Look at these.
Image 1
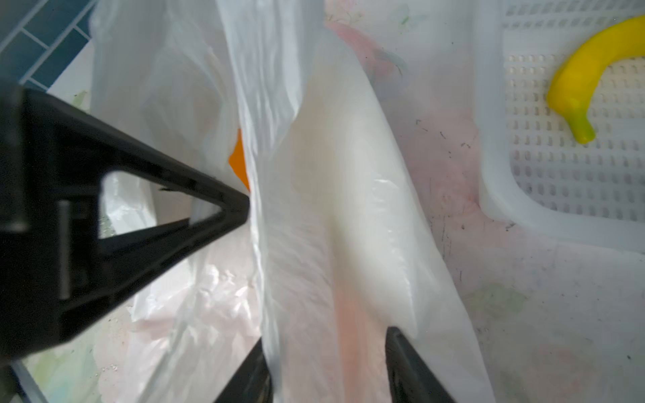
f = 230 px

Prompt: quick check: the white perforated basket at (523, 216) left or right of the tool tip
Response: right

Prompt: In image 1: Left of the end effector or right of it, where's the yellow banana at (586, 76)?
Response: right

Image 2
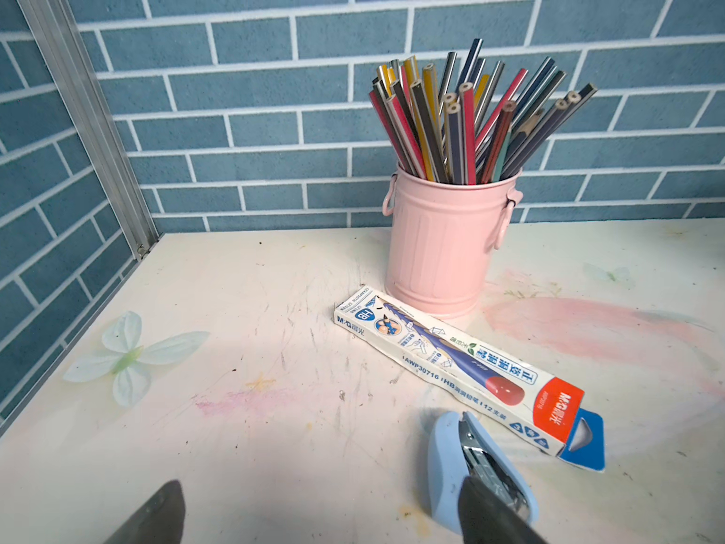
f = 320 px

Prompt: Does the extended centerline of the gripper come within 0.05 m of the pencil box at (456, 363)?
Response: No

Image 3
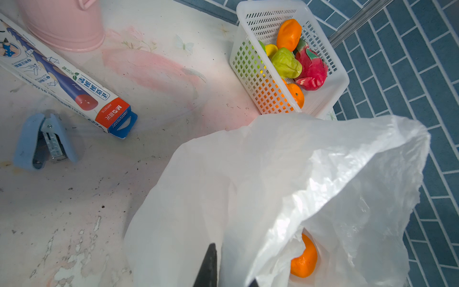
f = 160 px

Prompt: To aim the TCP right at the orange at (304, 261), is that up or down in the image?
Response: down

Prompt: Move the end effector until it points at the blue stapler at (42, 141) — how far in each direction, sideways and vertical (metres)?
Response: left by 0.218, up by 0.014

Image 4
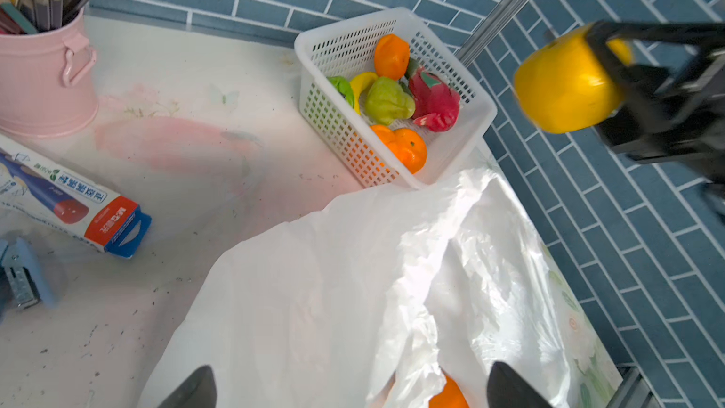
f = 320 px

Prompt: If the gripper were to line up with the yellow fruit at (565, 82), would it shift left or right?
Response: right

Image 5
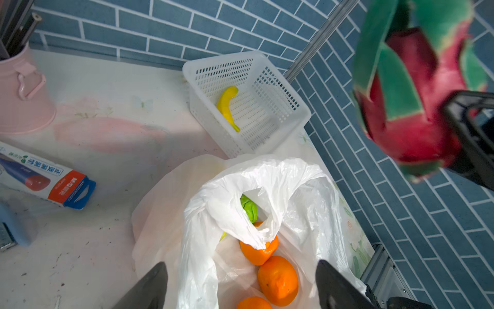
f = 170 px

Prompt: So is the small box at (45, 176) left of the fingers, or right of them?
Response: left

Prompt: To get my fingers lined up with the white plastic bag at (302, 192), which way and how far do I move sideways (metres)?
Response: right by 0.108

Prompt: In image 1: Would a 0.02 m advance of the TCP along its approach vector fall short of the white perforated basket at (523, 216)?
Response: Yes

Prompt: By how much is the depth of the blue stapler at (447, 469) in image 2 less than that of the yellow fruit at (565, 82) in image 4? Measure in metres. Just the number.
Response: 0.057

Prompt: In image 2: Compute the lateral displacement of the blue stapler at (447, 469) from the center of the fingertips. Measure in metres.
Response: right by 0.070

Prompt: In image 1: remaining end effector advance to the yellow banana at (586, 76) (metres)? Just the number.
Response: 0.176

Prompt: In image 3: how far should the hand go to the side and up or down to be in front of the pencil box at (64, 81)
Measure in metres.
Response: left by 0.213, up by 0.072

